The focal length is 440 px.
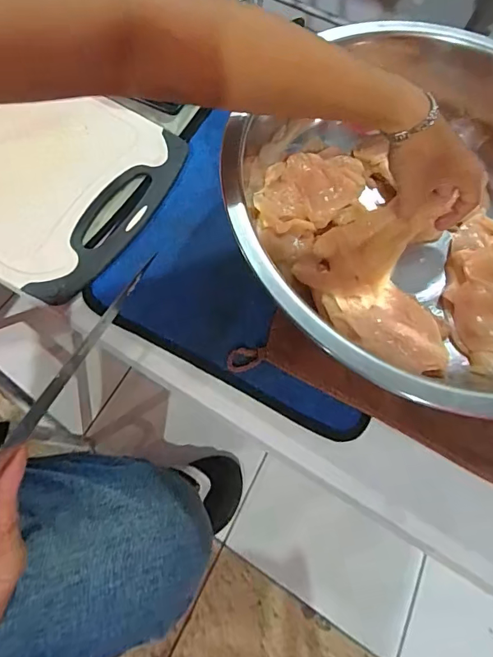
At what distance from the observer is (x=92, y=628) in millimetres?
372

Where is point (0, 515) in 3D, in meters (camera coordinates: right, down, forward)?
(-0.143, 0.093, 0.305)

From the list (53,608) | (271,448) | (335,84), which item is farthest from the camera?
(271,448)

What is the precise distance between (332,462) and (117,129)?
402 mm

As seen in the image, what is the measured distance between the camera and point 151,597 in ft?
1.276

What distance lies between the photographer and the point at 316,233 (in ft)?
1.451

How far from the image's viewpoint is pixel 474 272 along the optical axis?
0.429 meters

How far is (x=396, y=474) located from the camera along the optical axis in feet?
1.329

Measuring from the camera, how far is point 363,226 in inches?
17.42

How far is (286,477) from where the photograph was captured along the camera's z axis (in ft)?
2.898

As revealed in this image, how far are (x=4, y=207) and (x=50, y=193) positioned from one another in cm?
4.7

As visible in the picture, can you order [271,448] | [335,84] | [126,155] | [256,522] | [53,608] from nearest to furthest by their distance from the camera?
1. [335,84]
2. [53,608]
3. [271,448]
4. [126,155]
5. [256,522]

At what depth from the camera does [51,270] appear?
424mm

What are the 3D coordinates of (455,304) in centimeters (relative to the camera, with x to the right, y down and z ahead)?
(20.0, -3.7, 43.4)

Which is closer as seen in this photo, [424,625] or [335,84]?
[335,84]

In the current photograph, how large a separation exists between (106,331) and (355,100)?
0.294 metres

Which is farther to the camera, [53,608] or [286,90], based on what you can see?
[53,608]

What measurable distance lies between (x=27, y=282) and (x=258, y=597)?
25.64 inches

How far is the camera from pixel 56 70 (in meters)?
0.198

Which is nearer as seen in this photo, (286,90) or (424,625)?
(286,90)

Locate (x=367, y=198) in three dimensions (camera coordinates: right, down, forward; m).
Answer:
(0.134, -0.152, 0.463)

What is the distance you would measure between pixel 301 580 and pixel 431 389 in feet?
2.166

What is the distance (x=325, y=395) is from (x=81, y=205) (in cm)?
30.2
